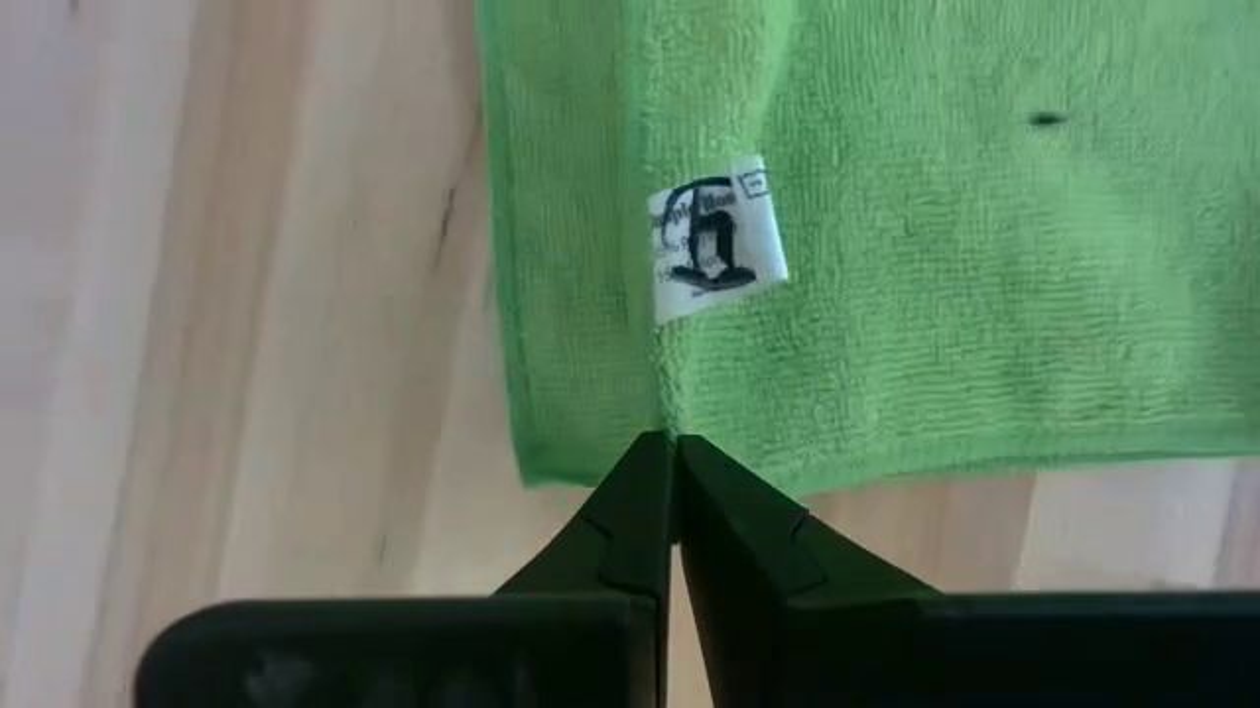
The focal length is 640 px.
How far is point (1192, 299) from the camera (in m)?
0.14
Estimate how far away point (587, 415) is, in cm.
13.8
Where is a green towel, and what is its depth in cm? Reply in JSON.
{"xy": [1008, 144], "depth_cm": 13.4}
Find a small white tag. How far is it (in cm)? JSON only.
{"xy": [719, 262], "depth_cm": 13.0}
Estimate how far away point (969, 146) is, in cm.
13.4
